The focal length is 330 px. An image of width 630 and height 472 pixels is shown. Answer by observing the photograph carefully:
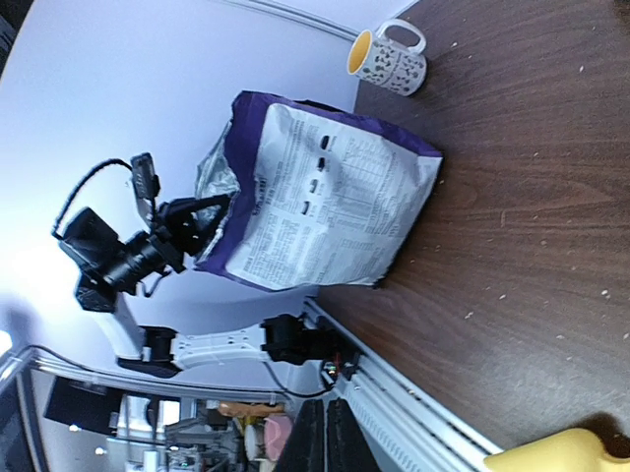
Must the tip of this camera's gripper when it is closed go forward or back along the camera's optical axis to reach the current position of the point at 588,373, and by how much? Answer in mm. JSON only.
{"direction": "forward", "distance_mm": 119}

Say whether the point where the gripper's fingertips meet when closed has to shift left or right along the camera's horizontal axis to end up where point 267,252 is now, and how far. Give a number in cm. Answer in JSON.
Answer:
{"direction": "left", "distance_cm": 7.0}

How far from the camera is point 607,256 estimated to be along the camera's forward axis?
218 millimetres

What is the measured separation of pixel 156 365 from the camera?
1.820ft

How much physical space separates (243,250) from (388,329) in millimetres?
262

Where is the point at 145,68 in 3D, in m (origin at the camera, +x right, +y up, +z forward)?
(-0.419, 0.397, 0.658)

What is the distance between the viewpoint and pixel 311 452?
0.064 meters

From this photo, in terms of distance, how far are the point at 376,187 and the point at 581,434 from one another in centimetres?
35.3

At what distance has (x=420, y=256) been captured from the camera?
475 mm

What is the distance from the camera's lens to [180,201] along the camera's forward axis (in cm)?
39.9

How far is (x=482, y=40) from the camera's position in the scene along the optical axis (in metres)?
0.395

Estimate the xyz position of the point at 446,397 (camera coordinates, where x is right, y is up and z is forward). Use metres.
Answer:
(0.160, -0.207, 0.367)

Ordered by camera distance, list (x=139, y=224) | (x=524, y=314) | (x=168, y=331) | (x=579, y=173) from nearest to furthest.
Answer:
(x=579, y=173), (x=524, y=314), (x=168, y=331), (x=139, y=224)

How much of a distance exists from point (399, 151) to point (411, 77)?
0.659 ft

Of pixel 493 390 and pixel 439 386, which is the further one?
pixel 439 386

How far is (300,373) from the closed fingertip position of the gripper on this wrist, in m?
0.773

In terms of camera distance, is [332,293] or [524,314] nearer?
[524,314]

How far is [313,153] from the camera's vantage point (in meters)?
0.390

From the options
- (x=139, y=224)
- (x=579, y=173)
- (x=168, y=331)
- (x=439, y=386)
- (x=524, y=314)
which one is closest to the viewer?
(x=579, y=173)

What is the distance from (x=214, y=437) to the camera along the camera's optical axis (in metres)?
1.243

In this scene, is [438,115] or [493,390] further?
[438,115]

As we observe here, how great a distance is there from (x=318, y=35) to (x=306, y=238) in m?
0.668

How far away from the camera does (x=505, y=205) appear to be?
0.342m

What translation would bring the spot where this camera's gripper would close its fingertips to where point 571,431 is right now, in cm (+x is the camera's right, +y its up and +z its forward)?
(20.7, -10.9, 9.6)

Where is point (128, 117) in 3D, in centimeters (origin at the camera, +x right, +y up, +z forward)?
(-44.6, 27.1, 65.8)

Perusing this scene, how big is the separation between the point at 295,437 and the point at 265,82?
0.829 meters

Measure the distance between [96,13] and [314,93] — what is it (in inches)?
24.83
